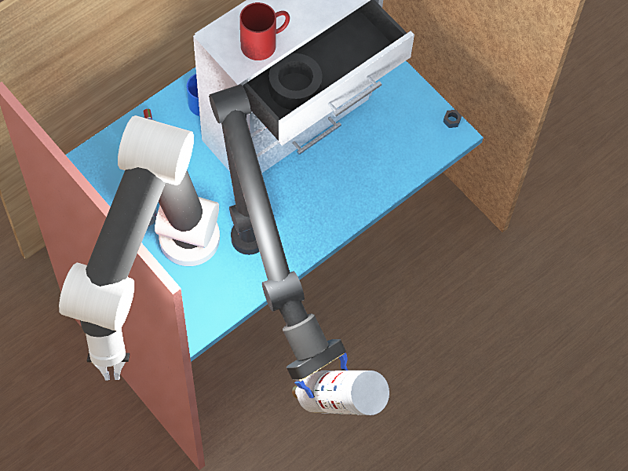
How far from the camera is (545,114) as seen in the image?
368.2cm

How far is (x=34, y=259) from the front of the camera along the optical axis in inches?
165.56

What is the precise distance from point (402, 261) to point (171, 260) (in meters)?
1.085

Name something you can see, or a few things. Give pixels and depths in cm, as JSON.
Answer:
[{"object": "bottle", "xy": [345, 392], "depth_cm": 284.2}, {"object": "nut", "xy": [450, 122], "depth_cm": 349.6}]

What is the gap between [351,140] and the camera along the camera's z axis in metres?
3.490

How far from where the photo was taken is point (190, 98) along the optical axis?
345.6cm

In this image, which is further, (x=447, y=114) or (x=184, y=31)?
(x=184, y=31)

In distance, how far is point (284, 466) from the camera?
395.4 cm

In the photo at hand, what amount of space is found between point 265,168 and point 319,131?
0.167 m

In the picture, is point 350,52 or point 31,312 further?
point 31,312

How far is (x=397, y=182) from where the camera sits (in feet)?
11.297

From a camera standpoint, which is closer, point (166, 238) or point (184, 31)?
point (166, 238)

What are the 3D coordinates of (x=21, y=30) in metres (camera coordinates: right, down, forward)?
(-0.680, -0.477, 3.335)

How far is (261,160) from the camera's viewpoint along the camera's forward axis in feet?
11.046

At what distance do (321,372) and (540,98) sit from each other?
1053 mm

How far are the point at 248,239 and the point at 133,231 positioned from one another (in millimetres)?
580

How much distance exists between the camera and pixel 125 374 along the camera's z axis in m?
3.978

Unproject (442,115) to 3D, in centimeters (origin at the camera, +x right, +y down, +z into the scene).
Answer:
(31.6, -29.5, 352.8)
